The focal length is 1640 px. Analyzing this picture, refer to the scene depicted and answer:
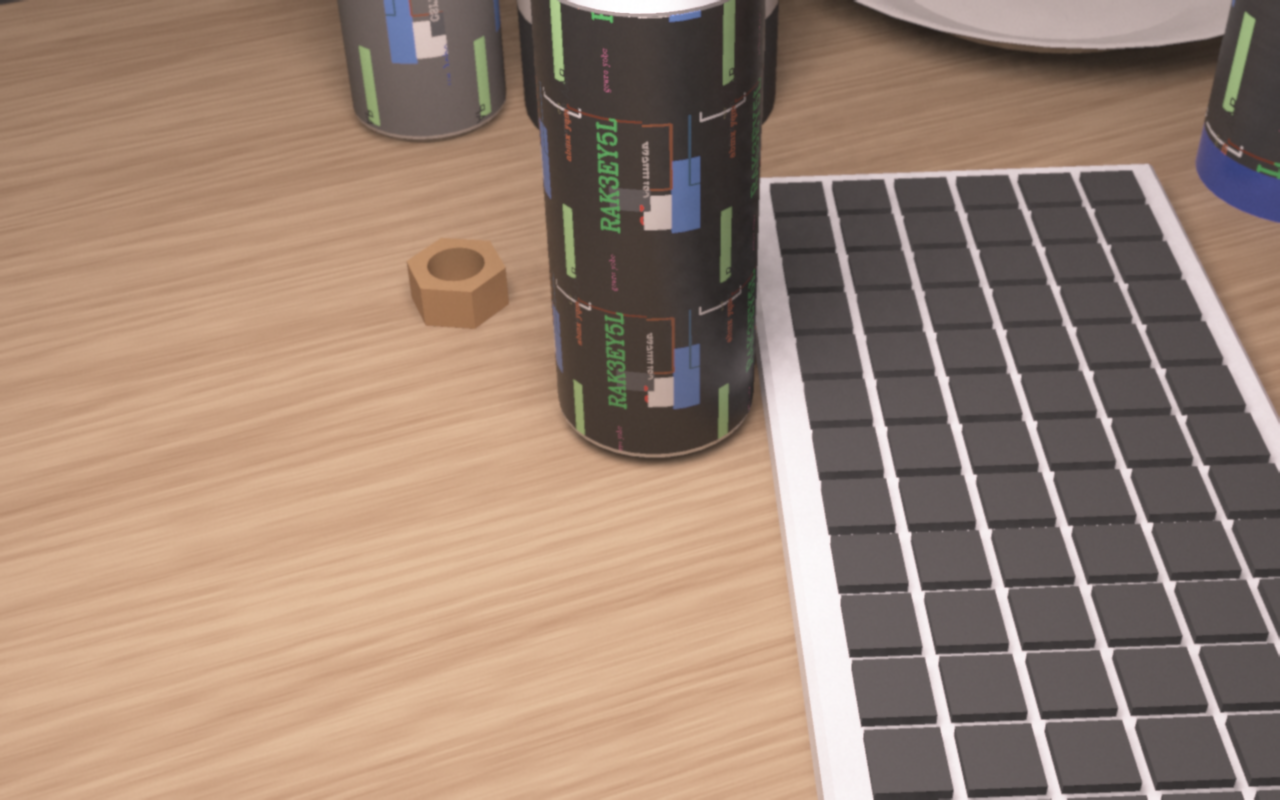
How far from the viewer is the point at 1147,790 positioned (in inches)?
13.09

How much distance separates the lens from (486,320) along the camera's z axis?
47.9 cm

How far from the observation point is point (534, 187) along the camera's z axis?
1.751 ft

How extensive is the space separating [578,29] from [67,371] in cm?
20.0

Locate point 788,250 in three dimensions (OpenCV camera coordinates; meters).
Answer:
(0.043, -0.043, 0.475)

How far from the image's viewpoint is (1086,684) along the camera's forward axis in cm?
35.0

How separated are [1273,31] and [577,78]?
0.763ft

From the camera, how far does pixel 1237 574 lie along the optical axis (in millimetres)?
375

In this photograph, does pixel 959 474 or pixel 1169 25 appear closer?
pixel 959 474

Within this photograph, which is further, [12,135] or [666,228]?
[12,135]

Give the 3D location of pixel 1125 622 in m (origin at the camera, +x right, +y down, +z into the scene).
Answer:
(0.107, 0.049, 0.363)

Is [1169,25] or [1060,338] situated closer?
[1060,338]

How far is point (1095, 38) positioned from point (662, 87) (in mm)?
291

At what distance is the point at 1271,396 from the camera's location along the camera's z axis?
446 mm

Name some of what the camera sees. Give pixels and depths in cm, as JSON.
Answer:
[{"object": "nut", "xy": [458, 283], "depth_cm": 47.1}]

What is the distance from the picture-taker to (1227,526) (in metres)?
0.389

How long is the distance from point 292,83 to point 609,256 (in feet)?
0.807

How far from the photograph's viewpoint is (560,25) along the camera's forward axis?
0.356 m
